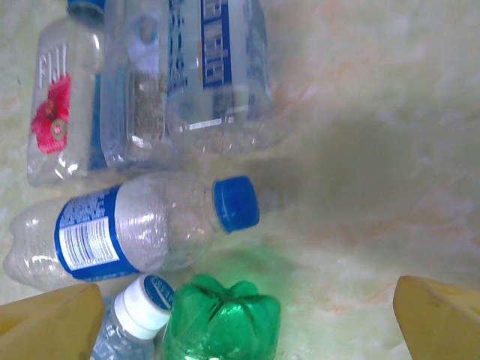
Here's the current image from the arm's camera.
Question: Pick the item nearer the photo's left edge: the white-cap bottle @ 139,311 or the green bottle @ 221,319?
Answer: the white-cap bottle

Question: In the camera's view, should the gripper head left or right to get from the green bottle @ 221,319 to the white-cap bottle @ 139,311?
Answer: left

